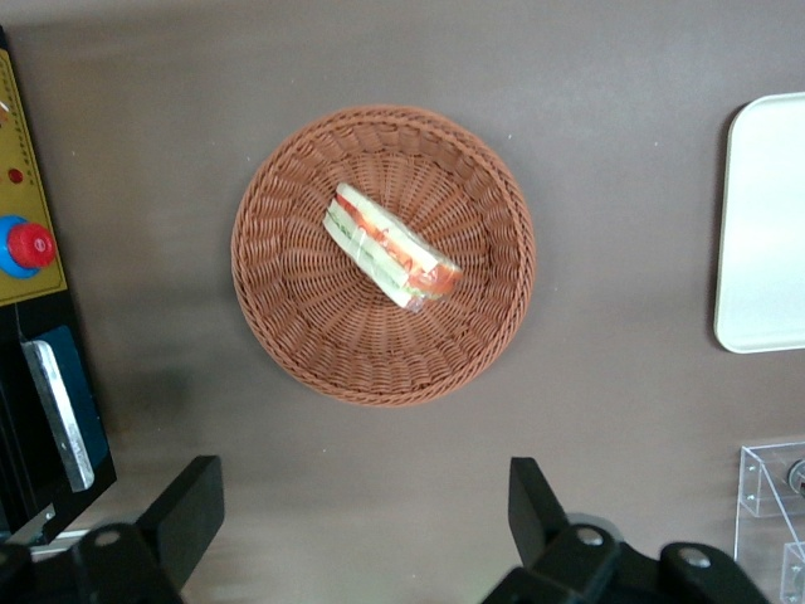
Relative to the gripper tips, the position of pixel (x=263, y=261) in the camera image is higher.
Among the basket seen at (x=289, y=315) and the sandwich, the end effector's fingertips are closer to the sandwich.
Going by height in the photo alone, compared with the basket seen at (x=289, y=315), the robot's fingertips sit lower.
